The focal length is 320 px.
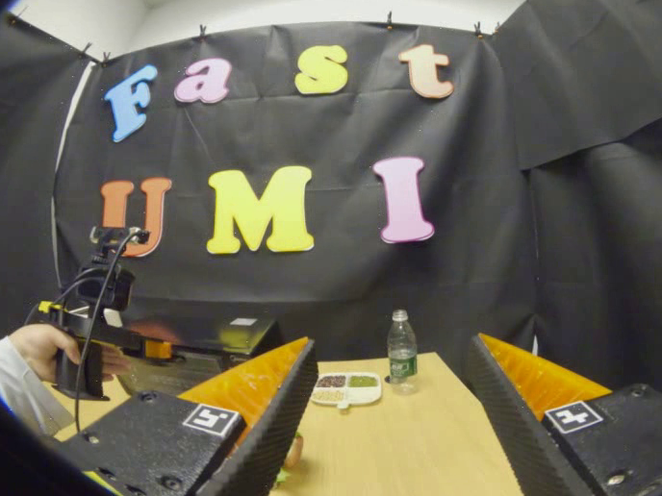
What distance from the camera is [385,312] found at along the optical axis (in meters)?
0.955

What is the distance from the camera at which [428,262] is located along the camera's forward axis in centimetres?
94.3

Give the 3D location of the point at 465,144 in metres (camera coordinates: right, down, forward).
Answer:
(0.449, -0.396, 0.918)

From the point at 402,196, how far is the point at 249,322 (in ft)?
2.034

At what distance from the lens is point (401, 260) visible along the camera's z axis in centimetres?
94.8

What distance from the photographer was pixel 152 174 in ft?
3.121

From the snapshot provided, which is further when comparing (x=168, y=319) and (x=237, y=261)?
(x=237, y=261)

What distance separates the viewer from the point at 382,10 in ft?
3.213

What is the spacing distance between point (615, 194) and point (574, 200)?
0.561ft

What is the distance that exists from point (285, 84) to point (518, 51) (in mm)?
875

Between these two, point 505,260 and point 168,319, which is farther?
point 505,260

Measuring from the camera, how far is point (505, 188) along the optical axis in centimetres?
89.3

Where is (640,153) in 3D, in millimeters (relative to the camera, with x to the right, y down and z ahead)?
(660, -218, 380)

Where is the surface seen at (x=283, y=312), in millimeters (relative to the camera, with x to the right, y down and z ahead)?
(-156, 236, 966)

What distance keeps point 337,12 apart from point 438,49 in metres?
0.516

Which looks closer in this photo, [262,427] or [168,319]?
[262,427]

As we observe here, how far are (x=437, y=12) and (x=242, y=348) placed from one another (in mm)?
1613

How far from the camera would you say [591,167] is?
0.554 m

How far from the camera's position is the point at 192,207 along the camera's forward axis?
0.965 m

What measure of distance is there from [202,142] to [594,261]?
129.8 cm

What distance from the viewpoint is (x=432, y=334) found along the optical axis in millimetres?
947
